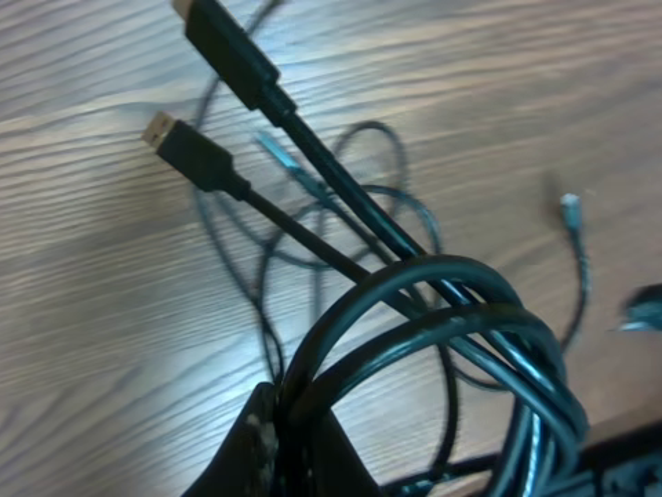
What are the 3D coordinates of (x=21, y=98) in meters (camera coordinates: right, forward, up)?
(-0.171, 0.233, 0.083)

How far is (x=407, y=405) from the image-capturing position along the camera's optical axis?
13.61 inches

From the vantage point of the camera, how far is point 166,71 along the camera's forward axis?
24.9 centimetres

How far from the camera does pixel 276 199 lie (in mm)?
282

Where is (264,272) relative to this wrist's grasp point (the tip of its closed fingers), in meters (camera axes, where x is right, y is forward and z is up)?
(-0.036, 0.197, 0.018)

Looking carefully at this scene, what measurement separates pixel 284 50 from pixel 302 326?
6.94 inches

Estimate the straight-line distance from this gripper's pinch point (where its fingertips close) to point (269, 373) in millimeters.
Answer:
225

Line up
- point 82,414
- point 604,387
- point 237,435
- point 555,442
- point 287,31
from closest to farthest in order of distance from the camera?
point 237,435
point 555,442
point 287,31
point 82,414
point 604,387

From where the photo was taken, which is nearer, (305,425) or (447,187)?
(305,425)

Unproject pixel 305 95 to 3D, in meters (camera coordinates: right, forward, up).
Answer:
(-0.016, 0.272, 0.093)

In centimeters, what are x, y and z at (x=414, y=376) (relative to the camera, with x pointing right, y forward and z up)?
(6.2, 34.1, -9.5)

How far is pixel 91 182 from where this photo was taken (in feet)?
0.827

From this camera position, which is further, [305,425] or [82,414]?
[82,414]

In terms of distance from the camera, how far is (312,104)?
27.4 centimetres

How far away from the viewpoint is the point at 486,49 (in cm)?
29.4

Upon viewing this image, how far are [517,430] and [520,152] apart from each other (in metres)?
0.251

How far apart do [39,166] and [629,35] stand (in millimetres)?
388

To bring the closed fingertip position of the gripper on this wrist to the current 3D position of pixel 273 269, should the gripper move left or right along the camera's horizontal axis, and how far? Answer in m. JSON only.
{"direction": "left", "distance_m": 0.030}

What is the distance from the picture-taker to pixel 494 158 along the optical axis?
314 mm

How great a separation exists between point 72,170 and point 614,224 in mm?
378

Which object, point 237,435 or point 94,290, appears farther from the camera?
point 94,290

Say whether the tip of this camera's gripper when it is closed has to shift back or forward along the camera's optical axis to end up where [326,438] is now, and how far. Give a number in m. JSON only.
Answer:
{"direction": "back", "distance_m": 0.026}

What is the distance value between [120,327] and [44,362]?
0.171ft

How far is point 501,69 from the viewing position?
11.82 inches

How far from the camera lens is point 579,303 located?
36.2cm

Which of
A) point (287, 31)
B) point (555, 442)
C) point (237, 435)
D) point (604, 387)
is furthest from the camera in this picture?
point (604, 387)

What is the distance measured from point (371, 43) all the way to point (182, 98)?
0.389 ft
